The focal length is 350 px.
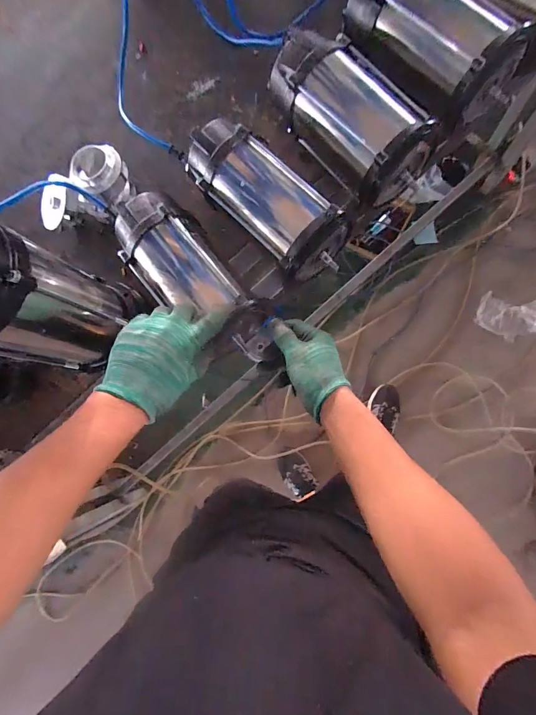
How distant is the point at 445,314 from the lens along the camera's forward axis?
1.30 meters

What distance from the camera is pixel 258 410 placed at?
135.3cm

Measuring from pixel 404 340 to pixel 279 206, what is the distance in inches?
38.36

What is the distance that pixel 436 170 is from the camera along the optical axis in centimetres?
129.8

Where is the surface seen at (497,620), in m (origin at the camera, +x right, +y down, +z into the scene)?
(0.172, 0.197, 0.262)

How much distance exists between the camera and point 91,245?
0.67 m

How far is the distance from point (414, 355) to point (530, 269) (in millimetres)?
570

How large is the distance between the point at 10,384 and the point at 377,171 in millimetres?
635

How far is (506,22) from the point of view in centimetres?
45.3

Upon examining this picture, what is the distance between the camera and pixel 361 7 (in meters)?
0.52

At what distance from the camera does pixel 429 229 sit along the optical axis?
4.335ft

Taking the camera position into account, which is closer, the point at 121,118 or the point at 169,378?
the point at 169,378

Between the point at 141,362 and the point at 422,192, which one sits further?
the point at 422,192

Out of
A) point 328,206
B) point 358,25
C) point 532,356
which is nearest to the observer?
point 328,206

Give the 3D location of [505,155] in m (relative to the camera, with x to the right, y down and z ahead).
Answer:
(0.801, -0.681, 1.182)

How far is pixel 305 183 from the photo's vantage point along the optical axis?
0.48 meters

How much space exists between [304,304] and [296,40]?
2.848ft

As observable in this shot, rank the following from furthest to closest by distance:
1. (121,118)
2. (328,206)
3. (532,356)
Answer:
(532,356)
(121,118)
(328,206)

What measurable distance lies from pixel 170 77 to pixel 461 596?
2.988ft

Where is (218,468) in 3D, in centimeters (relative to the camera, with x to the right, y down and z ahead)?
(-19.7, 44.0, 139.2)

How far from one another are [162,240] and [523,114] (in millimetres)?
1233

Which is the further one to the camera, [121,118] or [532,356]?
[532,356]

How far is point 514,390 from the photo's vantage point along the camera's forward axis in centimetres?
128.2
